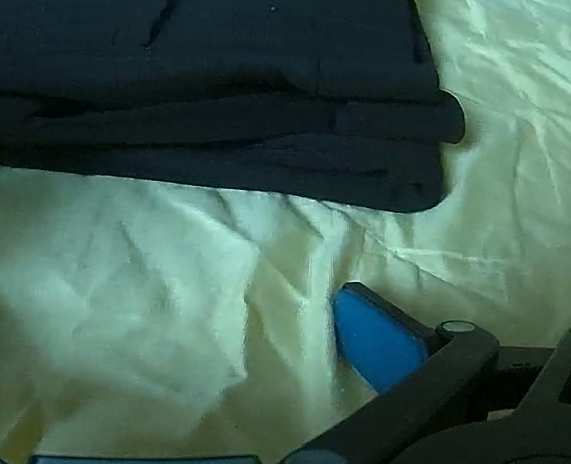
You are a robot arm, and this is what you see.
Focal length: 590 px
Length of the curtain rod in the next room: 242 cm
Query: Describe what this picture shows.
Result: A folded piece of dark cloth lies on a wrinkled, pale yellow-green sheet of fabric, with parts of a black gripper with blue pads visible at the lower edge.
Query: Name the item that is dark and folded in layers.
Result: Folded black fabric
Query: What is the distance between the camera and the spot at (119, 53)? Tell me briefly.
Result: 0.185 metres.
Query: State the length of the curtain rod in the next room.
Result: The curtain rod in the next room is 242 cm long.
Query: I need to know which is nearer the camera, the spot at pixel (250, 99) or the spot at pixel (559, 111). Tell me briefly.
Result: I'd say the spot at pixel (250, 99).
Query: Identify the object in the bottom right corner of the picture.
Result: It is part of a black robotic gripper.
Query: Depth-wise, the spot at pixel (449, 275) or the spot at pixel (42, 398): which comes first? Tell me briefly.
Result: The spot at pixel (42, 398) is in front.
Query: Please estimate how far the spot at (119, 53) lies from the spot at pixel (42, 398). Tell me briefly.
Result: About 0.117 metres apart.
